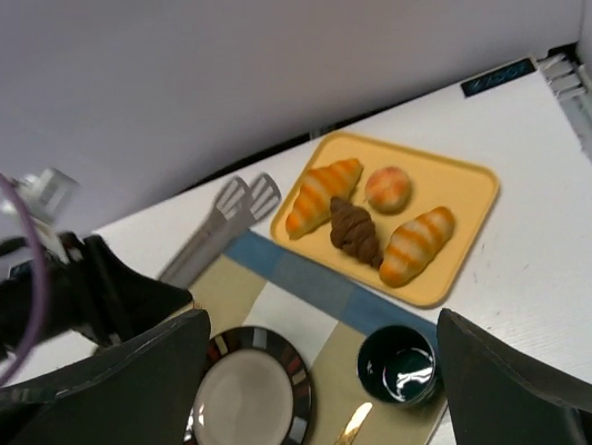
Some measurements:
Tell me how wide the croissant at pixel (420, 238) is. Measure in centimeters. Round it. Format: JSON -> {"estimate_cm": 6}
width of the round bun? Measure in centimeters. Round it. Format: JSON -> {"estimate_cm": 7}
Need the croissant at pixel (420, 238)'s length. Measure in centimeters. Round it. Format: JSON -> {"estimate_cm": 13}
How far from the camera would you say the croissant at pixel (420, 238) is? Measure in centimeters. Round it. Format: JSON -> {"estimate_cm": 57}
